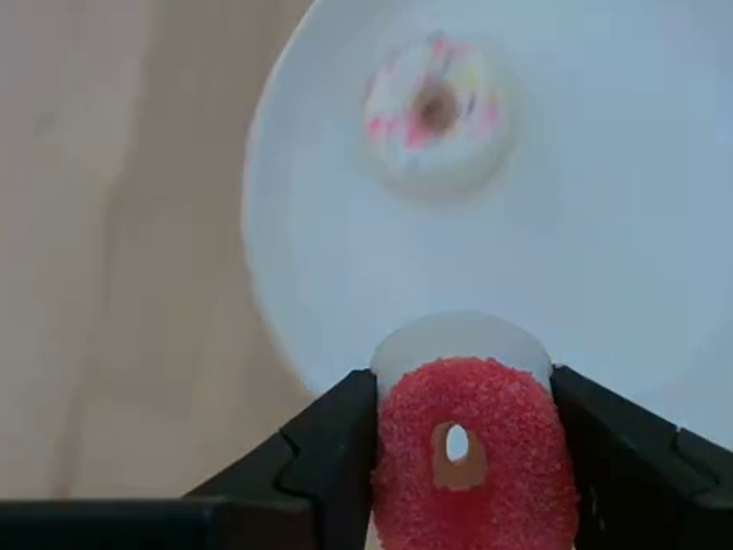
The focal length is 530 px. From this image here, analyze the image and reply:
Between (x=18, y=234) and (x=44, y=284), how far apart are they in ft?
0.08

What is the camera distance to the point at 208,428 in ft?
0.76

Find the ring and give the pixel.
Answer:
(388,454)

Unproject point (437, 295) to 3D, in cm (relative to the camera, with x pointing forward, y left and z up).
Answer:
(18.3, -2.5, -0.7)

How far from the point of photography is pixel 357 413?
0.08 meters

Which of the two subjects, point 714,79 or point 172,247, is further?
point 172,247

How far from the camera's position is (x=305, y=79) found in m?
0.18

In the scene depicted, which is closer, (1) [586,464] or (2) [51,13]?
(1) [586,464]

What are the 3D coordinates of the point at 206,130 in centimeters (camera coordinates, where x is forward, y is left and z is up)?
(21.0, 6.1, 5.6)

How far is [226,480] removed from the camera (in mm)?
63

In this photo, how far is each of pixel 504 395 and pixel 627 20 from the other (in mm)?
142

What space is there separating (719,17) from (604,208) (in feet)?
0.22

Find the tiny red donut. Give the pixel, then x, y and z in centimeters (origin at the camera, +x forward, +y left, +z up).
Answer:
[470, 467], at (8.2, -1.6, -3.0)

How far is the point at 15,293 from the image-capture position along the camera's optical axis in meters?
0.24

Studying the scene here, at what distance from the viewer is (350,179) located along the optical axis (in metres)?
0.18

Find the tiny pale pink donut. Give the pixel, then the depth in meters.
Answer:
(436, 108), 0.172 meters

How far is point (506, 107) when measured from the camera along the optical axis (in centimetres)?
17.1

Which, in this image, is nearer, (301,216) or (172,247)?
(301,216)

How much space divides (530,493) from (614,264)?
115mm

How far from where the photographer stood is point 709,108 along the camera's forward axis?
16.0cm
